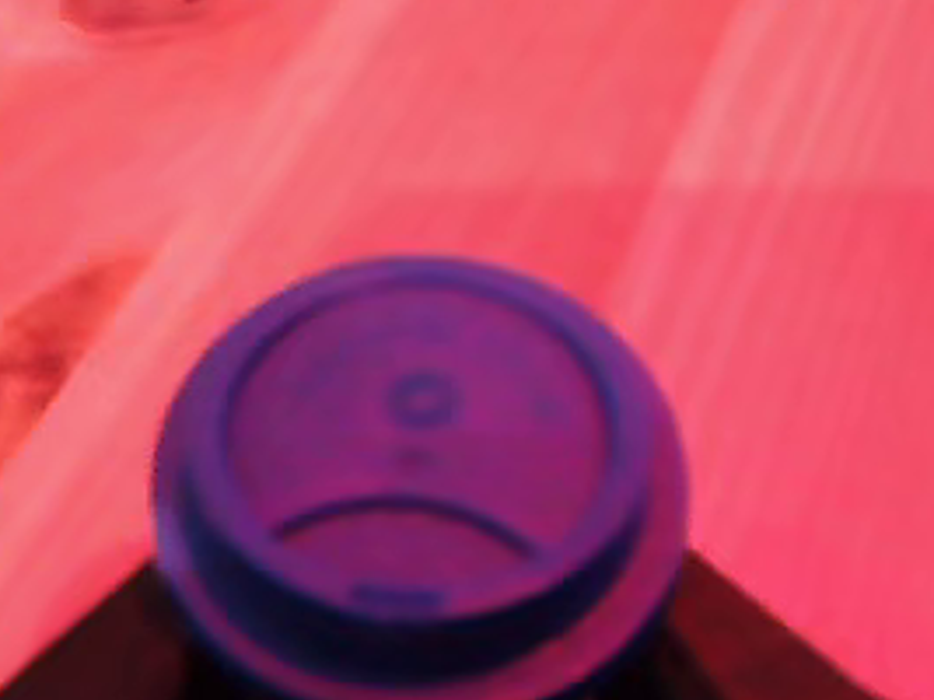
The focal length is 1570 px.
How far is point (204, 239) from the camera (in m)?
0.172
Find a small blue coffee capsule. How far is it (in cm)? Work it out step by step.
Position in the image: (421, 477)
Opposite edges: (242, 678), (646, 370)
Size in the image = sqrt((646 - 242)^2 + (678 - 370)^2) = 508 px
Physical size ≈ 3.3 cm
Depth = focal length * physical size / size in the image = 1570 * 3.3 / 508 = 10.2 cm
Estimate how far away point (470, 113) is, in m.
0.184
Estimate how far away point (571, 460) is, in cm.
10.1
